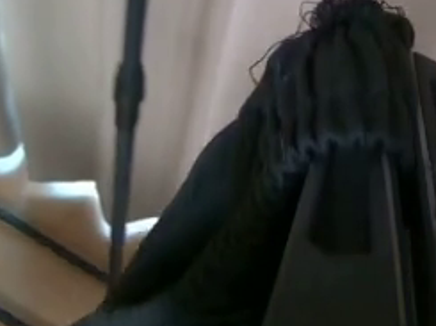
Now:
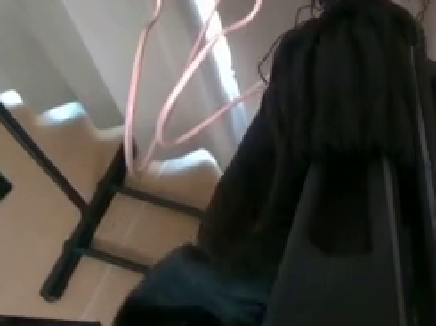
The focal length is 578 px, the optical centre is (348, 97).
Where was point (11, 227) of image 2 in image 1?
out of view
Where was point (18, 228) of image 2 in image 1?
out of view
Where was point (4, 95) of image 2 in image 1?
out of view
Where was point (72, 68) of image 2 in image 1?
out of view
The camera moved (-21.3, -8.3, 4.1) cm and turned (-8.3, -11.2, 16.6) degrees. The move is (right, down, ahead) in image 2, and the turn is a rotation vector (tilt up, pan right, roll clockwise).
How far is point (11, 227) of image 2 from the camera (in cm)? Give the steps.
Same point in image 1: out of view, so can't triangulate
Estimated depth: about 137.8 cm
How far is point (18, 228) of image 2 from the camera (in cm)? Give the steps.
Same point in image 1: out of view, so can't triangulate
Estimated depth: about 137.5 cm
